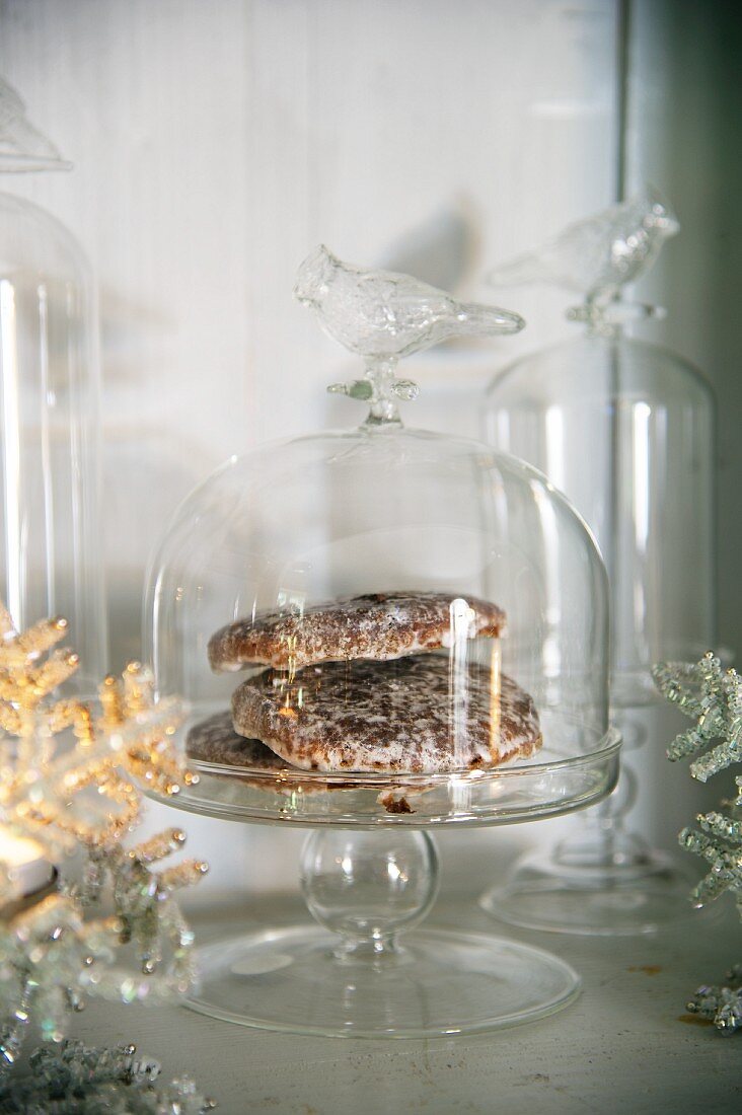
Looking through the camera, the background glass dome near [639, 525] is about 80 cm away.
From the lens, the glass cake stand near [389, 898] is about 65 cm away.
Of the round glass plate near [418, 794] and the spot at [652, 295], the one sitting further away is the spot at [652, 295].
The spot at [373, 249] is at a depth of 79 cm.
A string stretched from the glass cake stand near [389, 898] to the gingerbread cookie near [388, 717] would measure 10 cm.
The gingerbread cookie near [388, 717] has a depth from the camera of 58 cm.
